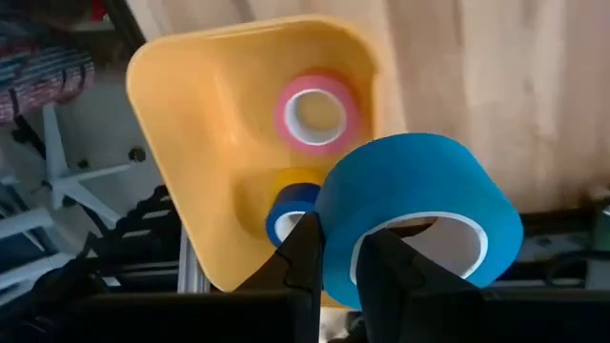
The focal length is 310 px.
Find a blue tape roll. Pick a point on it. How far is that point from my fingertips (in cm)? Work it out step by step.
Where the fingertips would meet: pixel (340, 223), depth ≈ 10.9 cm
Blue tape roll: pixel (412, 175), depth ≈ 8.8 cm
Forward = object depth - fingertip depth = 8.8 - 10.9 = -2.1 cm
Right of the fingertips ≈ 1.9 cm
Down from the fingertips ≈ -1.7 cm
Total distance = √(forward² + right² + down²) = √((-2.1)² + 1.9² + (-1.7)²) = 3.3 cm
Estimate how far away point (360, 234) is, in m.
0.09
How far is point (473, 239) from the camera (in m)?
0.10
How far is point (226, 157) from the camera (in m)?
0.26
